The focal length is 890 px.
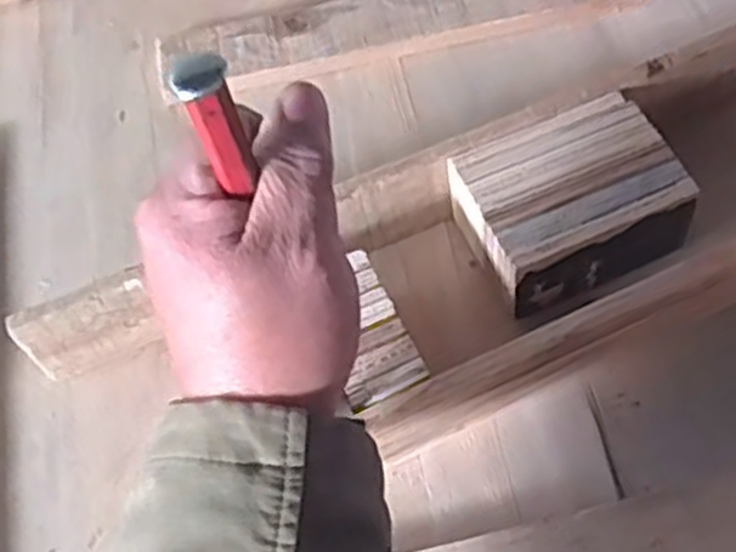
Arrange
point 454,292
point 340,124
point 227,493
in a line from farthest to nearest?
point 340,124, point 454,292, point 227,493

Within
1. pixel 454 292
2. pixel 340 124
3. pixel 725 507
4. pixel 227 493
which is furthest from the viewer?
pixel 340 124

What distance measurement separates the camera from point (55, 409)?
1.795ft

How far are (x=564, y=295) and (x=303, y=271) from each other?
28.2 cm

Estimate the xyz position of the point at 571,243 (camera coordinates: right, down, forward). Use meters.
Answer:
(0.115, -0.018, 0.497)

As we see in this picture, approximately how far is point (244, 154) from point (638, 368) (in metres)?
0.32

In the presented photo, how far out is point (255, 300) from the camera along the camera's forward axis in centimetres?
28.4

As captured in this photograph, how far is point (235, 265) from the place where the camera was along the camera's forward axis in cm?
28.4

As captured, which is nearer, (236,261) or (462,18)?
(236,261)

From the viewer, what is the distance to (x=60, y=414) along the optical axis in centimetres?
54.6

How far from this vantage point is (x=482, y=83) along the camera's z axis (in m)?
0.67

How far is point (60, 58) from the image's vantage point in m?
0.71

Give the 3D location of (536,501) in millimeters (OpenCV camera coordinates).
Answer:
(93, 125, 479)

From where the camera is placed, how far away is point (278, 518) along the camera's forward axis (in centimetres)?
27.8

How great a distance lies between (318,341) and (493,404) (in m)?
0.21

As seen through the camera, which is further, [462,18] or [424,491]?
[462,18]

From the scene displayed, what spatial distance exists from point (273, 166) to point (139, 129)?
0.40 metres

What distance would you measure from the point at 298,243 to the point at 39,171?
424 mm

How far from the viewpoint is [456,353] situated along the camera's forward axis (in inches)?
20.16

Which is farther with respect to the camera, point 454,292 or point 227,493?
point 454,292

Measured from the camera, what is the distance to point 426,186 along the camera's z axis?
54.8cm

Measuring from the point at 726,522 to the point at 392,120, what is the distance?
35.1 centimetres

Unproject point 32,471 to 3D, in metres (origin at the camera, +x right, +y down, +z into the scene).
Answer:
(-0.196, 0.115, 0.527)
